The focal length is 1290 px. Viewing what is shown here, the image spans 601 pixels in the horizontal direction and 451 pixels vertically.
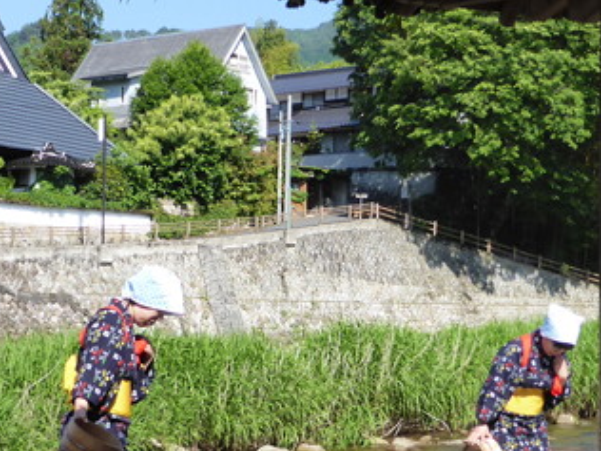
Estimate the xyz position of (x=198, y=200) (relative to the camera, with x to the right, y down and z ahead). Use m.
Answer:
(-3.52, -0.85, 44.54)

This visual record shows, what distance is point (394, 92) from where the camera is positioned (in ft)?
133

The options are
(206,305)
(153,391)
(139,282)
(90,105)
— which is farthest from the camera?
(90,105)

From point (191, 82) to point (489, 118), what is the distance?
15.8 meters

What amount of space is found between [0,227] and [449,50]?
14.5 metres

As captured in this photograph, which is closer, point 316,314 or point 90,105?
point 316,314

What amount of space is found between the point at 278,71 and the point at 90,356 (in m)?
75.4

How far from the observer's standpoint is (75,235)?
3571cm

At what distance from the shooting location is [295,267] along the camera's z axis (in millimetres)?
35763

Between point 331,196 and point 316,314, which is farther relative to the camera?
point 331,196

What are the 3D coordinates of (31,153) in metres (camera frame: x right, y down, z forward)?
(-8.58, -2.30, 41.08)

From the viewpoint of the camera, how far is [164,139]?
4414 cm

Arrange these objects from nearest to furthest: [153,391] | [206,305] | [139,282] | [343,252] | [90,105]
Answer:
1. [139,282]
2. [153,391]
3. [206,305]
4. [343,252]
5. [90,105]

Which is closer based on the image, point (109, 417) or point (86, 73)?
point (109, 417)

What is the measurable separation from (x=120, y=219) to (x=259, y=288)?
569 cm

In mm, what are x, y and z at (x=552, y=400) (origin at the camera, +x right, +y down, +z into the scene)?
(1554, 1079, 7911)

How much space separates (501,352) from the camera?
310 inches

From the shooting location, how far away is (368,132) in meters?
42.4

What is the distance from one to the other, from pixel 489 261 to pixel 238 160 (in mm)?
9563

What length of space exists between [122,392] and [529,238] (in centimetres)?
4167

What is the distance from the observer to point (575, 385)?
2264 centimetres

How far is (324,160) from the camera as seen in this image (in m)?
58.3

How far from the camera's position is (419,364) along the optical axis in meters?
19.6
